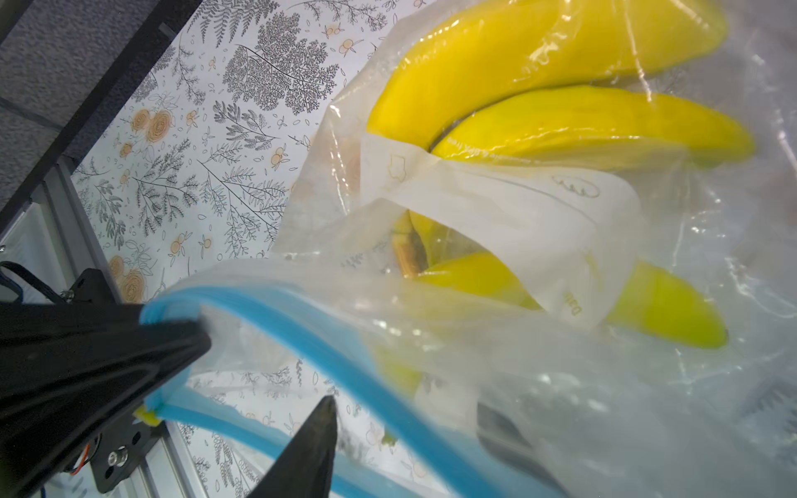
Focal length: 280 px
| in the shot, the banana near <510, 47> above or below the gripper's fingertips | above |
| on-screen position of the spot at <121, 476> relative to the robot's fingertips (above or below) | below |
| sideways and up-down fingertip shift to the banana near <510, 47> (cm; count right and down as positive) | +5.0, -11.0 |
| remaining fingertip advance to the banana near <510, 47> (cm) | 9.8 |
